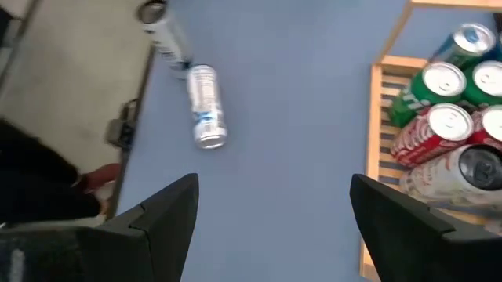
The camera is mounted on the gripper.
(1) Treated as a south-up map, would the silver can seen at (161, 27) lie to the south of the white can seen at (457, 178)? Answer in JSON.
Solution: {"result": "yes"}
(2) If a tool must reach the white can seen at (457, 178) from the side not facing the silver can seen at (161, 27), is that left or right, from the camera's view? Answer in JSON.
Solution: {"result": "right"}
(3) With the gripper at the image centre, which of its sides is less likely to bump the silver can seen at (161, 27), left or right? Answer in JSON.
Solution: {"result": "right"}
